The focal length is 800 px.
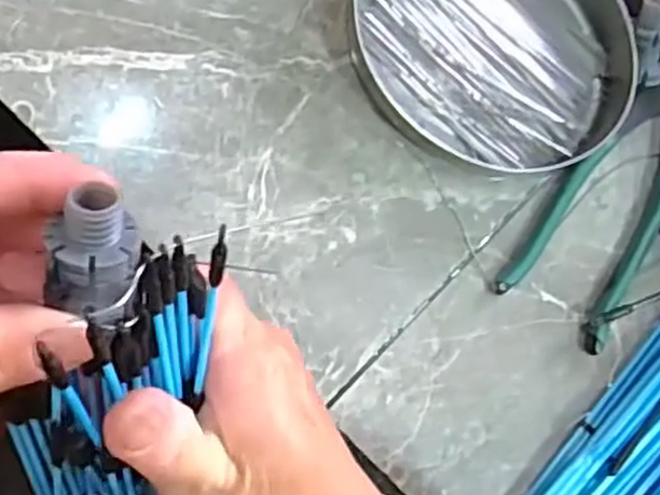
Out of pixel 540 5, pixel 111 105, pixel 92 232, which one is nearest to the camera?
pixel 92 232

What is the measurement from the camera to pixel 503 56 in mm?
389

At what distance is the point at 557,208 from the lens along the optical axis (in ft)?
1.276

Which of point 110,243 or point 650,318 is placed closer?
point 110,243

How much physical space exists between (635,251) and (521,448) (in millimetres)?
108

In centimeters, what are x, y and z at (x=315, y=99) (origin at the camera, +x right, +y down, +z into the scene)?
(-0.7, -6.9, 37.6)

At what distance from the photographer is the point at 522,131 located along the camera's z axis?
1.263ft

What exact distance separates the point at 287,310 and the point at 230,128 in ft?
0.287

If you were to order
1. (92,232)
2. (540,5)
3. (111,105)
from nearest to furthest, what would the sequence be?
(92,232) < (111,105) < (540,5)

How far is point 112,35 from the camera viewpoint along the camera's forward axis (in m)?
0.361

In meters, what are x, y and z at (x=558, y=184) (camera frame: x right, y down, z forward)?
(0.109, -0.030, 0.391)

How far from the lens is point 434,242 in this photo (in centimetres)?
38.4

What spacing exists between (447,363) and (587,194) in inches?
4.21

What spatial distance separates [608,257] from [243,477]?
0.239 m

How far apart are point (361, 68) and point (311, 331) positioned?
0.126 m

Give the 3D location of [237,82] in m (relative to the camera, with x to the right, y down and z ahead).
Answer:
(-0.043, -0.076, 0.369)

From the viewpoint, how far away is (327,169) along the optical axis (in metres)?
0.375

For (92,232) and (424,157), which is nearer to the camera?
(92,232)

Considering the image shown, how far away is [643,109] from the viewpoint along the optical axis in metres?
0.405

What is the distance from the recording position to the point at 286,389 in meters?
0.240

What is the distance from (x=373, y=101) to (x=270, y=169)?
5.9 centimetres

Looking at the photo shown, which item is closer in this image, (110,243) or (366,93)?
(110,243)

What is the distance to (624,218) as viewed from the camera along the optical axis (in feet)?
1.306
